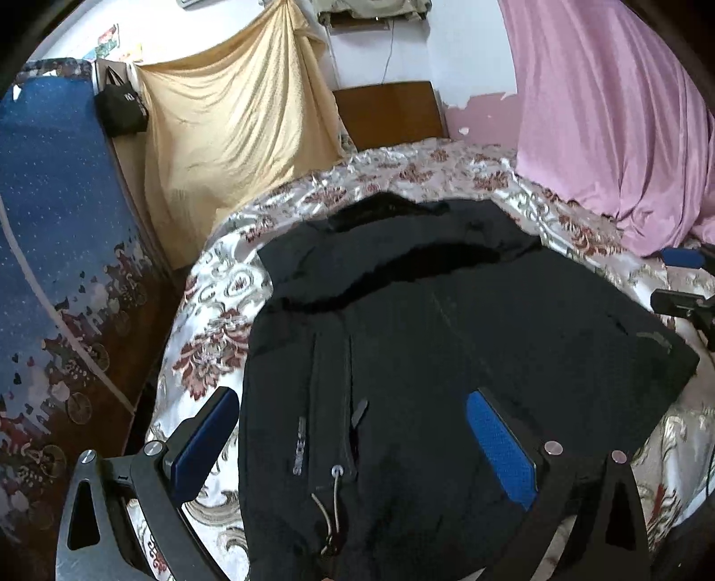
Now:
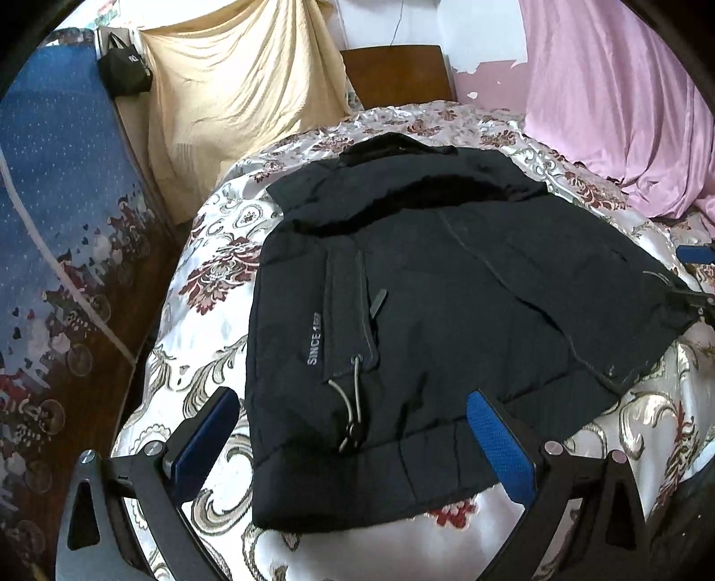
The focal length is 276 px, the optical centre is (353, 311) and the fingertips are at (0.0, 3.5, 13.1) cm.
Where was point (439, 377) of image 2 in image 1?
[410, 498]
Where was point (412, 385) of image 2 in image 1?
[387, 502]
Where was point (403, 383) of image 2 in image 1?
[379, 497]
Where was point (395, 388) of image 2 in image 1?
[372, 501]
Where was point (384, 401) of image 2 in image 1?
[360, 514]
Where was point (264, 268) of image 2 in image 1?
[252, 360]
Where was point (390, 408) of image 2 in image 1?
[366, 521]
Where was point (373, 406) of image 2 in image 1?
[350, 519]
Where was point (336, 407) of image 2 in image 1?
[318, 519]
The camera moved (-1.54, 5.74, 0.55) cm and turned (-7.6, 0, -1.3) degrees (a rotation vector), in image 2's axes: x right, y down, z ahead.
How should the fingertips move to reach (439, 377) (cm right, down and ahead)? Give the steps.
Match in image 1: (410, 498)
Lens distortion: too large to triangulate
Depth ≈ 14.5 cm
Right of the camera ≈ 4.8 cm
Down from the camera ≈ 3.6 cm
Offset = (right, down, depth) - fingertips = (4.8, 3.6, 14.5) - (0.0, 3.5, 13.1) = (4.8, 0.1, 1.4) cm
Would the fingertips close on that exact spot? maybe
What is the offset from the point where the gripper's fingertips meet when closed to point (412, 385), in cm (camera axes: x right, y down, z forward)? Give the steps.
Match in image 1: (387, 502)
Lens distortion: too large to triangulate
Depth ≈ 14.4 cm
Right of the camera ≈ 3.2 cm
Down from the camera ≈ 4.0 cm
Offset = (right, down, depth) - fingertips = (3.2, 4.0, 14.4) - (0.0, 3.5, 13.1) = (3.2, 0.5, 1.3) cm
Would the fingertips close on that exact spot? maybe
